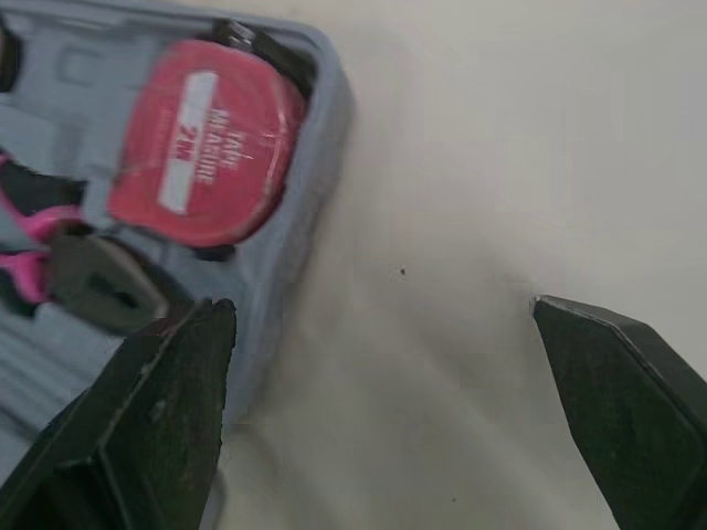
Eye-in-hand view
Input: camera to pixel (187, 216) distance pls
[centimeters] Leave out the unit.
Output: 12.5
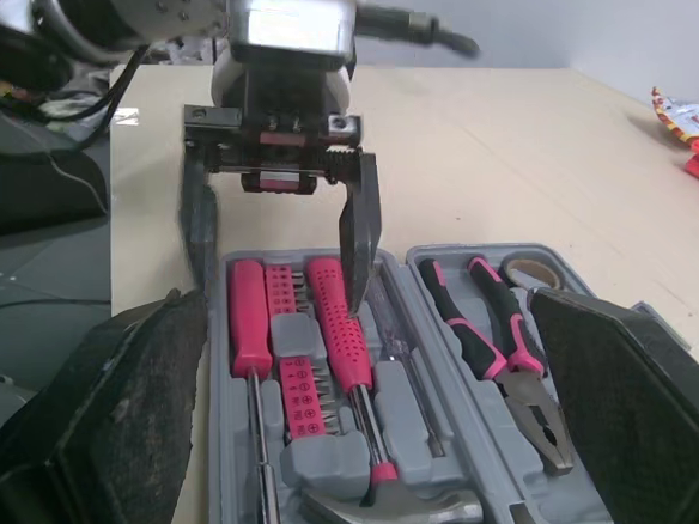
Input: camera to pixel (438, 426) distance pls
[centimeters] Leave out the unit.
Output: 22.5
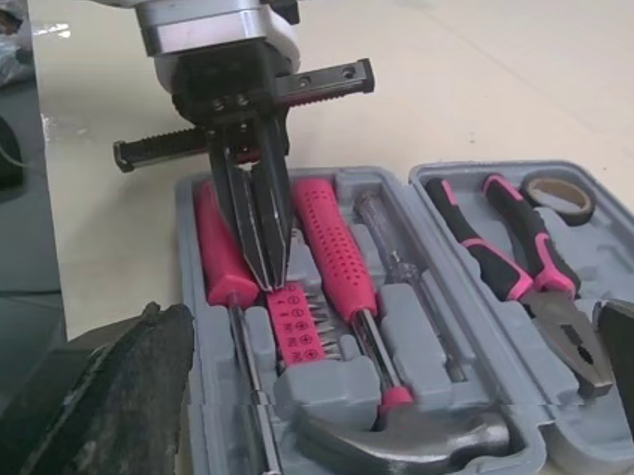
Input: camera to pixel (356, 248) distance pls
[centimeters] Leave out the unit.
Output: 28.2
